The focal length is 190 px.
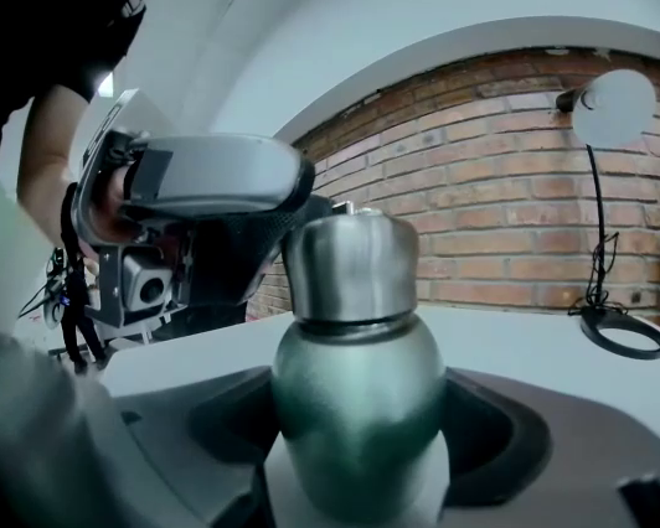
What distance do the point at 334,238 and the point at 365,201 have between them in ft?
1.890

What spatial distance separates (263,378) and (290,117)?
2.816 ft

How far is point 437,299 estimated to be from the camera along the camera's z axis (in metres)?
0.427

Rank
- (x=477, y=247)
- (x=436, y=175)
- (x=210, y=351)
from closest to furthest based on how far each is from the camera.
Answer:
1. (x=210, y=351)
2. (x=477, y=247)
3. (x=436, y=175)

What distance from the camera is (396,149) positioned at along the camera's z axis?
19.50 inches

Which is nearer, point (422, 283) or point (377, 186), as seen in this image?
point (422, 283)

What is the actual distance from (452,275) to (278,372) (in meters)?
0.462

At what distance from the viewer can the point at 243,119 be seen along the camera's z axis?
1034 millimetres

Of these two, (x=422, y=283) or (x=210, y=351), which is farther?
(x=422, y=283)

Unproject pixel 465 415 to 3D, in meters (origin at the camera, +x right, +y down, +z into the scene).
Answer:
(0.049, 0.057, 0.046)

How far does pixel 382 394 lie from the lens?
1.86 inches

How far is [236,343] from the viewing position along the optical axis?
0.978 ft

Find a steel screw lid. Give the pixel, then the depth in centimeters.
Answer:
(352, 263), 5.2 centimeters

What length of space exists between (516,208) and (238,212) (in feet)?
1.642

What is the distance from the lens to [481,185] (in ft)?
1.116

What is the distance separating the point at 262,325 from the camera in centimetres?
39.0

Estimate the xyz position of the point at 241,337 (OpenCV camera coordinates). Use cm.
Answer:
(-16.7, 13.4, 32.4)

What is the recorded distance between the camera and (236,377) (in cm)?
6.4
